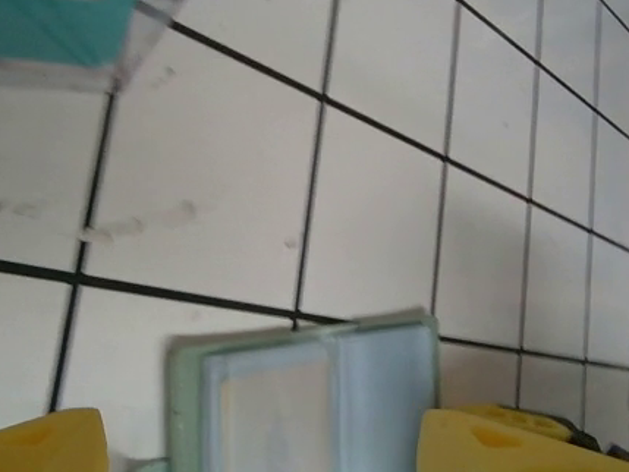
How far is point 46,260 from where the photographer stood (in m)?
0.18

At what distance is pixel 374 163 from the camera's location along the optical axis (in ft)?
0.96

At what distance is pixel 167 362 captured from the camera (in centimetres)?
20.7

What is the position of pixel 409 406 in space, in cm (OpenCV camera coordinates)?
(4.6, 8.3, 29.1)

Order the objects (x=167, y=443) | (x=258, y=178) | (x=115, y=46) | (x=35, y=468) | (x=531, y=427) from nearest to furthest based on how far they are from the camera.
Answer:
(x=35, y=468) → (x=115, y=46) → (x=167, y=443) → (x=258, y=178) → (x=531, y=427)

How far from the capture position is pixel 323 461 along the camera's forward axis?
0.25 metres

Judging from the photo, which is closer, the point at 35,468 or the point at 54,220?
the point at 35,468

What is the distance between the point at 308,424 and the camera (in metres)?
0.24

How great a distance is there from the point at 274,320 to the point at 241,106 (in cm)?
9.0

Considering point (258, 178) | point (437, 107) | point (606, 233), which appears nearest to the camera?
point (258, 178)

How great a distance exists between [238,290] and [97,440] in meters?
0.14

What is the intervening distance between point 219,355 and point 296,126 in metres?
0.10

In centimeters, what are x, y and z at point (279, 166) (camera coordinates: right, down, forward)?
(-1.5, -3.0, 24.8)

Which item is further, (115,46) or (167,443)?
(167,443)

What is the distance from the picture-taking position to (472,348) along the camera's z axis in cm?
34.9

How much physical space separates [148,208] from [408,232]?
0.15 meters

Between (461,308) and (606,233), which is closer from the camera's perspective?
(461,308)

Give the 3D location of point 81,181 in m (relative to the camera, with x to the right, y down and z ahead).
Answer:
(-0.078, -0.018, 0.186)

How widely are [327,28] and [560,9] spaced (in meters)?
0.26

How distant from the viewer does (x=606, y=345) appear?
1.592ft

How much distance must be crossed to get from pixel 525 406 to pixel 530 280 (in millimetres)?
81

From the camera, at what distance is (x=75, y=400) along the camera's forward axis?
18.2 centimetres

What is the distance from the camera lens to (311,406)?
0.24 metres
